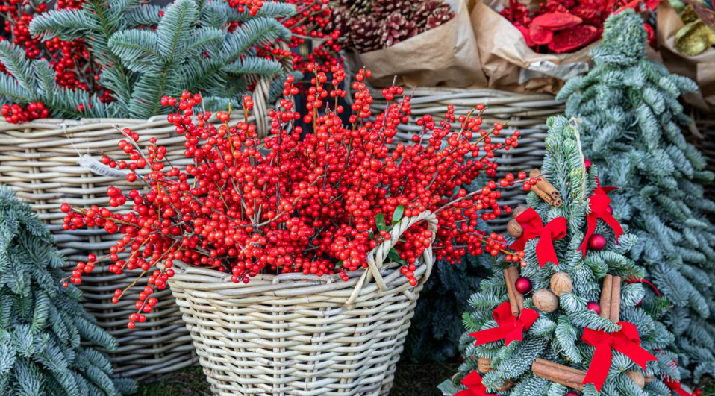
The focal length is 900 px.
**Question:** Straight-line distance, the basket handle near (385, 250) to the cinnamon stick bundle near (558, 374)?
[A] 127cm [B] 16cm [C] 63cm [D] 32cm
**Answer:** [D]

**Question:** what is distance of the basket handle near (385, 250) to the camera
[A] 237cm [B] 129cm
**Answer:** [B]

**Question:** Give me the range from the camera to the red berry bouquet.
[A] 124cm [B] 270cm [C] 587cm
**Answer:** [A]

**Question:** The spot at (416, 67) or the cinnamon stick bundle near (558, 374): which one is farther away from the camera?
[A] the spot at (416, 67) [B] the cinnamon stick bundle near (558, 374)
**Answer:** [A]

**Question:** Guess how far the red ribbon bow near (600, 213) is from the lens.
[A] 69cm [B] 138cm [C] 276cm
**Answer:** [B]

**Question:** I want to know how far the spot at (704, 337) is from the camera.
[A] 104cm [B] 167cm
**Answer:** [B]

**Question:** Depth of the spot at (121, 223) from the viewer?
[A] 132cm [B] 245cm [C] 71cm [D] 39cm
**Answer:** [A]

